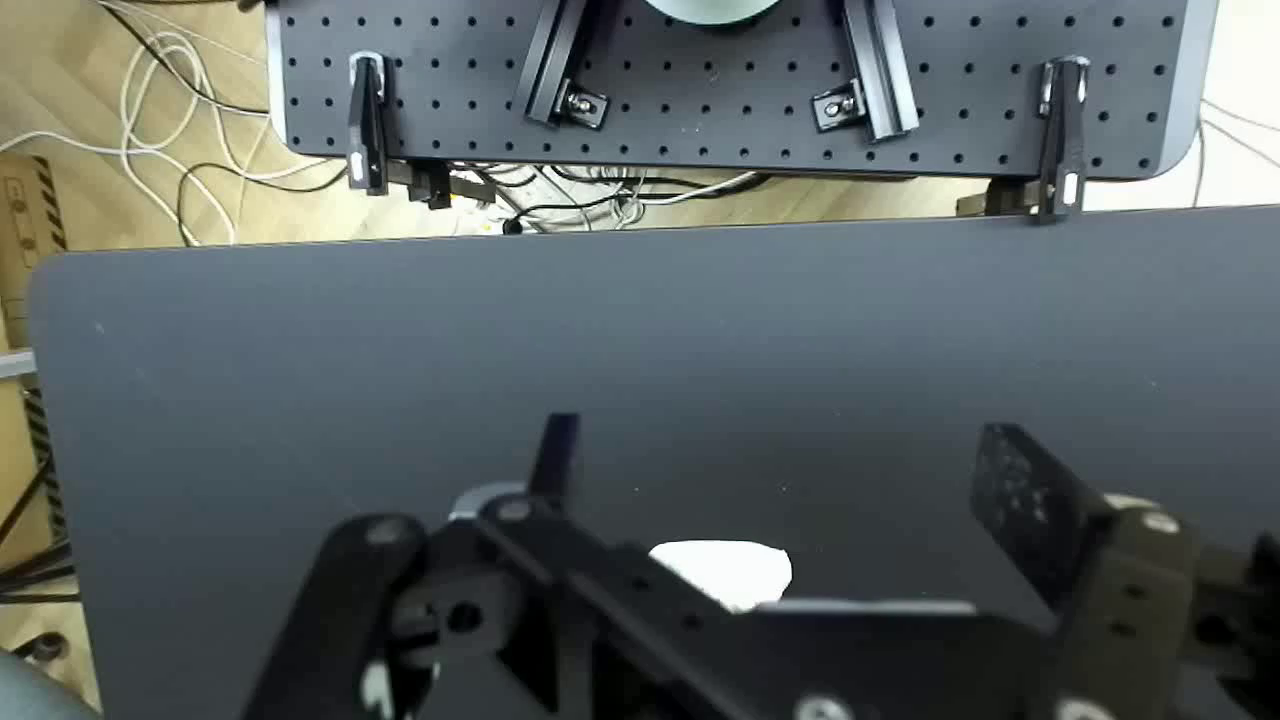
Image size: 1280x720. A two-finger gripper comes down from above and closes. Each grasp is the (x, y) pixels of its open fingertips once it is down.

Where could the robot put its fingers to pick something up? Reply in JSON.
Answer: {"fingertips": [[340, 119], [413, 129]]}

